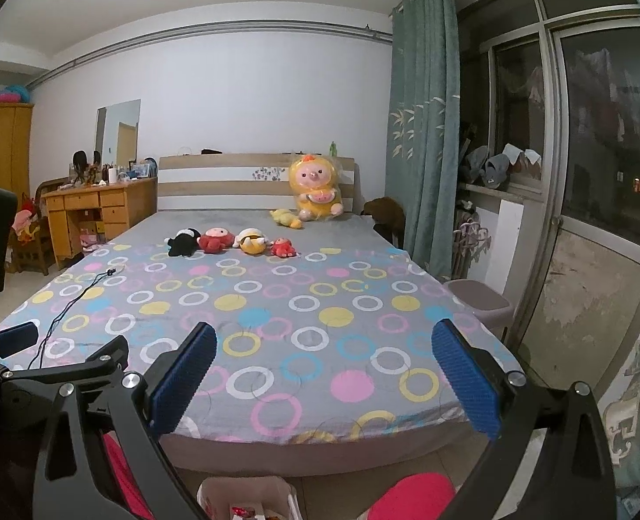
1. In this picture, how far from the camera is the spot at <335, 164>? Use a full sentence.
The spot at <335, 164> is at a depth of 199.9 centimetres.
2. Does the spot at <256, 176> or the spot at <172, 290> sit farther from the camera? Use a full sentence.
When the spot at <256, 176> and the spot at <172, 290> are compared by camera distance, the farther is the spot at <256, 176>.
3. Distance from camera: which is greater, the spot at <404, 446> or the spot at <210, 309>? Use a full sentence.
Seen from the camera, of the spot at <404, 446> and the spot at <210, 309> the further one is the spot at <210, 309>.
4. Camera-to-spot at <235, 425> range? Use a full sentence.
From the viewpoint of this photo, the spot at <235, 425> is 43.0 centimetres away.
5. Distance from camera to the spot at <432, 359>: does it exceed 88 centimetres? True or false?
false
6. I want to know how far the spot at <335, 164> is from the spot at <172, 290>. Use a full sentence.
The spot at <335, 164> and the spot at <172, 290> are 154.7 centimetres apart.
